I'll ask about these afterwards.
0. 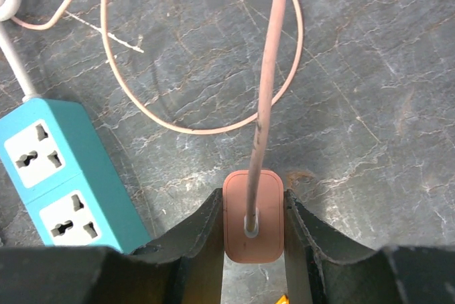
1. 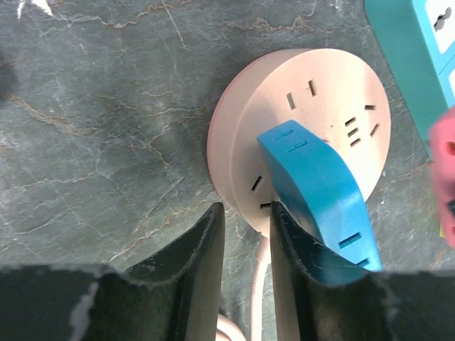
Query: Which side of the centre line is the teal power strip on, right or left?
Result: right
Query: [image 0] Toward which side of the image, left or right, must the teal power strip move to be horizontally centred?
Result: right
